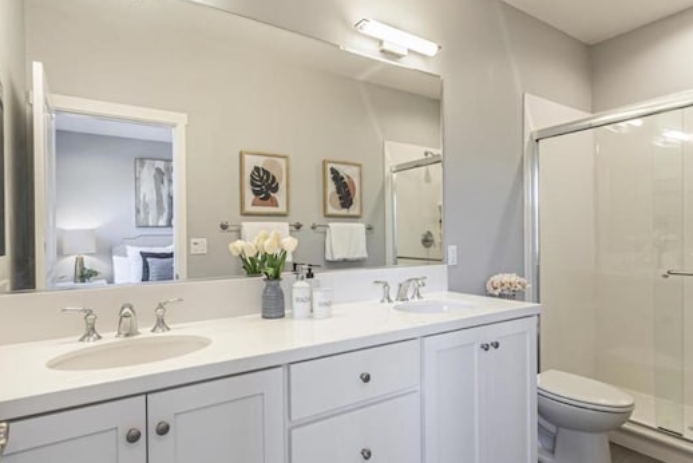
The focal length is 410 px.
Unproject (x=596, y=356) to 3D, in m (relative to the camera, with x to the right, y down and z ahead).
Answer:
(1.77, 0.89, 2.97)

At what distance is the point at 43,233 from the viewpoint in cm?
127

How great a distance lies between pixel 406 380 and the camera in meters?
1.39

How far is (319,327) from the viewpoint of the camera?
4.64 ft

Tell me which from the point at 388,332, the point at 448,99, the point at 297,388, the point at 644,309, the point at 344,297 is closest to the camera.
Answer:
the point at 297,388

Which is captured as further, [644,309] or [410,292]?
[644,309]

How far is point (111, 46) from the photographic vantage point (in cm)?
136

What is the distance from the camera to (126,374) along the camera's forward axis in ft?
3.02

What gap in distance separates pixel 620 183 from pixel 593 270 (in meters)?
0.62

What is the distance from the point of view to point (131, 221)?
1396 mm

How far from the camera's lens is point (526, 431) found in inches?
70.0

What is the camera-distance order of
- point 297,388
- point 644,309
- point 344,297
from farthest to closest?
point 644,309 → point 344,297 → point 297,388

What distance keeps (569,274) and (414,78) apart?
1.74 metres

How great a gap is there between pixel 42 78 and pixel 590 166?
10.3ft

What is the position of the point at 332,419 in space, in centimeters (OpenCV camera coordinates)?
(-4, 55, 121)

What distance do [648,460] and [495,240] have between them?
141cm

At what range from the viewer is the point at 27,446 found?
0.80 m

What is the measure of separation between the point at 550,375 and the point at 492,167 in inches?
47.8

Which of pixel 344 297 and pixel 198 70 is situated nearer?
pixel 198 70

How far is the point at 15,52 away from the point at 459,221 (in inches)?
79.8

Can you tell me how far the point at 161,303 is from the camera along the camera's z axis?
4.60 feet

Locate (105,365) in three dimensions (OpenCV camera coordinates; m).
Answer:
(-0.72, 0.40, 1.19)

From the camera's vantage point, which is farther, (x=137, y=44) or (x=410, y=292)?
(x=410, y=292)
